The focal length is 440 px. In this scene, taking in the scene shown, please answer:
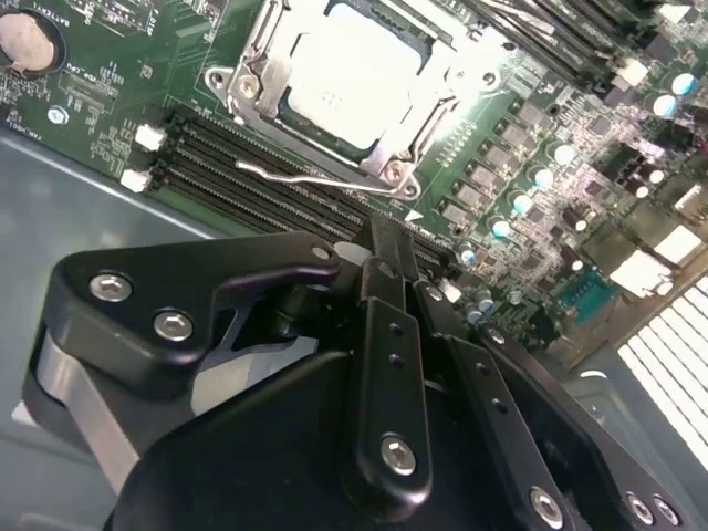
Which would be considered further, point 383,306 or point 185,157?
point 185,157

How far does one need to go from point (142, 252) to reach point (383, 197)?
0.137 metres

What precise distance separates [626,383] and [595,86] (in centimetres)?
12.8

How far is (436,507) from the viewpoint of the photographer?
0.065 meters

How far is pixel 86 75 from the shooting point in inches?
6.94

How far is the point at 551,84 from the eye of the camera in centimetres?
18.0

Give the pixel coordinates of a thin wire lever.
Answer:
[302, 179]

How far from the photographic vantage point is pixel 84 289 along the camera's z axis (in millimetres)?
68

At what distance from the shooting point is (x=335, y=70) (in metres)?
0.168

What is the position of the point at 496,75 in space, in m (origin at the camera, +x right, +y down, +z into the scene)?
(0.058, -0.076, 0.177)

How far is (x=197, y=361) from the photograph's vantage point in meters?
0.068

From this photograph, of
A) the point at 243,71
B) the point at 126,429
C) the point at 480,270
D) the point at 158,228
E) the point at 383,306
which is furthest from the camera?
the point at 480,270

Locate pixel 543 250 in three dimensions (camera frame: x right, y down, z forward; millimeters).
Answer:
(97, -6, 221)

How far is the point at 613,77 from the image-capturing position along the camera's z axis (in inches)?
6.46

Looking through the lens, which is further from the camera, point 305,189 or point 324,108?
point 305,189

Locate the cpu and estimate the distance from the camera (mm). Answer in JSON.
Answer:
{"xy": [351, 69], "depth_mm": 168}

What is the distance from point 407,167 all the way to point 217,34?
0.305 feet

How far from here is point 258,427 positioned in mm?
65

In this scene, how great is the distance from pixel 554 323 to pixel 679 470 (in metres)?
0.082
